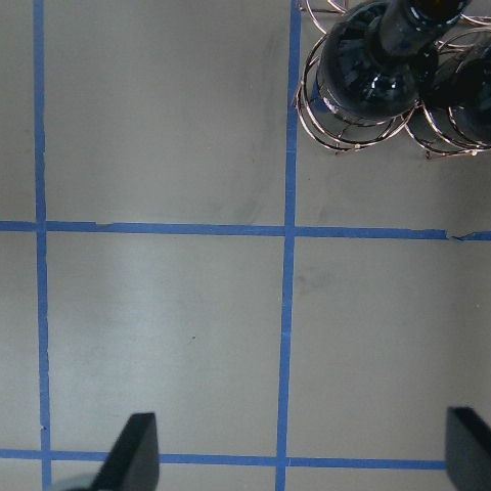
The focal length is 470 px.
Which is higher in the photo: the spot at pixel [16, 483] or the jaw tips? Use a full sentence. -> In the photo, the jaw tips appear higher than the spot at pixel [16, 483].
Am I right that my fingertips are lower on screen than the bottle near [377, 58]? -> Yes.
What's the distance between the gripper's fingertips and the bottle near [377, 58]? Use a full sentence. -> The straight-line distance between the gripper tips and the bottle near [377, 58] is 20.9 centimetres.
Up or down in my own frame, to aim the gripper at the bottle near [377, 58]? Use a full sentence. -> In the gripper frame, pointing straight at the bottle near [377, 58] requires the gripper to move up.
